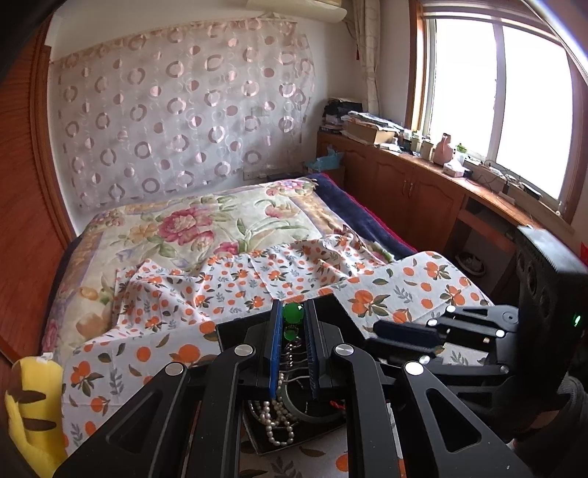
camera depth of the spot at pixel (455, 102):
114.6cm.
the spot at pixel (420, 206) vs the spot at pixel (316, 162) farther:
The spot at pixel (316, 162).
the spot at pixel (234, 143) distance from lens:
175.7cm.
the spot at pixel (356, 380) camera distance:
6.1cm.
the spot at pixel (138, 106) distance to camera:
117.2cm.
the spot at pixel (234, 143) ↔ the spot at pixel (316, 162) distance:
73.2cm.
